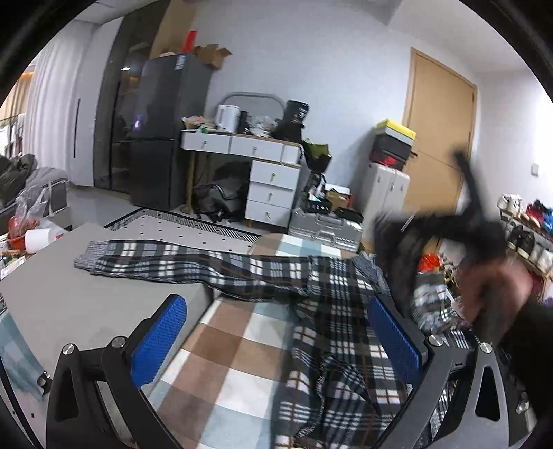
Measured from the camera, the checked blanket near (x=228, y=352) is 9.3 inches away.
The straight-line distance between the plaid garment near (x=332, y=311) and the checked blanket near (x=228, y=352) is 7.3 inches.
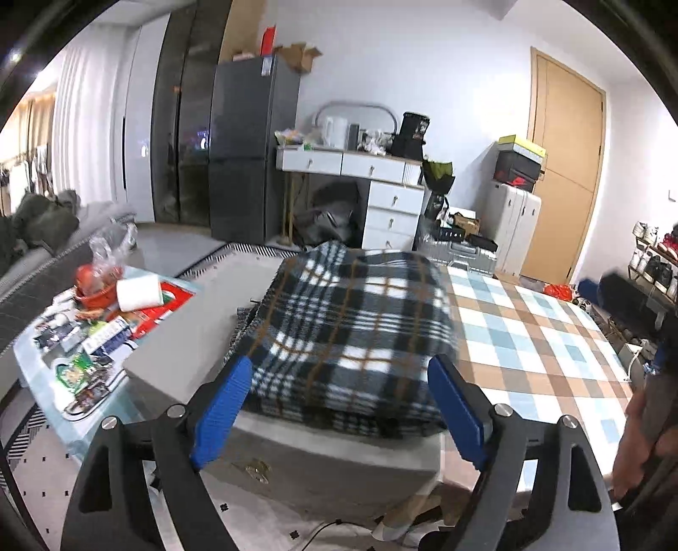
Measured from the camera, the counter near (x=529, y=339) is 10.3 inches away.
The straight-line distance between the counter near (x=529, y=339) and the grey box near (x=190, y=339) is 14.5 inches.
